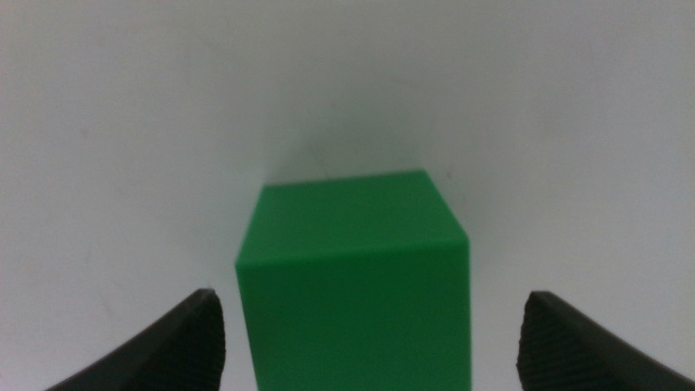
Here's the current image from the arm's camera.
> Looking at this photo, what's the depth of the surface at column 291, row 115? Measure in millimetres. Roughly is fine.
142
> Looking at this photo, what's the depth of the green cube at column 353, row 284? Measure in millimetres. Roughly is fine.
103
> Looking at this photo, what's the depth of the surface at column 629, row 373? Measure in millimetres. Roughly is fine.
81
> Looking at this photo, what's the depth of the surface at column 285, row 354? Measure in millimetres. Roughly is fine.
107
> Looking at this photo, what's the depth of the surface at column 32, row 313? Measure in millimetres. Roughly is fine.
158
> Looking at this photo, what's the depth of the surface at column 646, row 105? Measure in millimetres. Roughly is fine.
144
